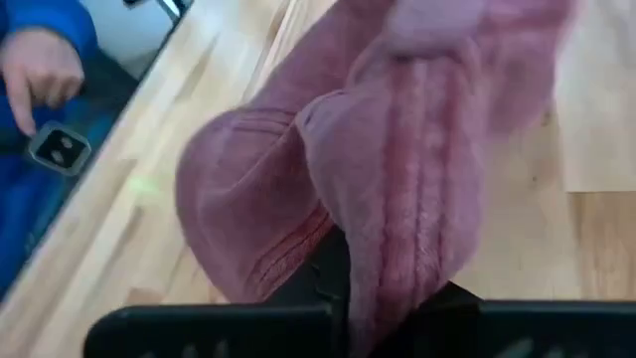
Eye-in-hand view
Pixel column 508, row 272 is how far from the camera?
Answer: 13.4 cm
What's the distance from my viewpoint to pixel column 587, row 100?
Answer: 15.4 cm
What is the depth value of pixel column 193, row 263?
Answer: 22.2 cm
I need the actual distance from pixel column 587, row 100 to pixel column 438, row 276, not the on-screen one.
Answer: 14.8 cm
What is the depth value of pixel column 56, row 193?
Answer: 49.7 cm
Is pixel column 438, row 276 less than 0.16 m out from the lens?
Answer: yes
